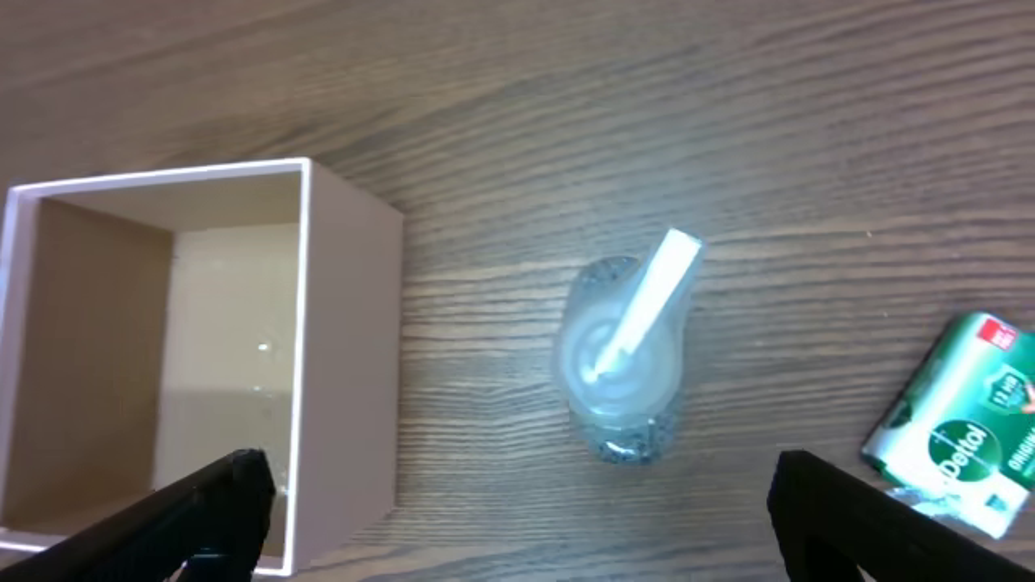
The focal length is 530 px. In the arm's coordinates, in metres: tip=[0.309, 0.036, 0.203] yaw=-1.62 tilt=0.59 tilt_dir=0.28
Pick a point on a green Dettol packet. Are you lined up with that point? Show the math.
Green Dettol packet: at (954, 429)
Where the gripper would land: (591, 397)
Error right in the image ≈ 0.165 m
Error up in the image ≈ -0.009 m
Image right, in the arm's axes = (cos(yaw), sin(yaw)) = (cos(-1.62), sin(-1.62)) = (-0.049, -0.999)
Image up, in the arm's axes = (-sin(yaw), cos(yaw)) = (0.999, -0.049)
Move = error right × image right + error up × image up = 0.165 × (-0.049, -0.999) + (-0.009) × (0.999, -0.049) = (-0.017, -0.164) m
New position = tip + move = (0.309, 0.036) + (-0.017, -0.164) = (0.292, -0.128) m
Length of the move = √((-0.017)² + (-0.164)²) = 0.165 m
Lined up (within 0.02 m)? 0.165 ≥ 0.02, so no
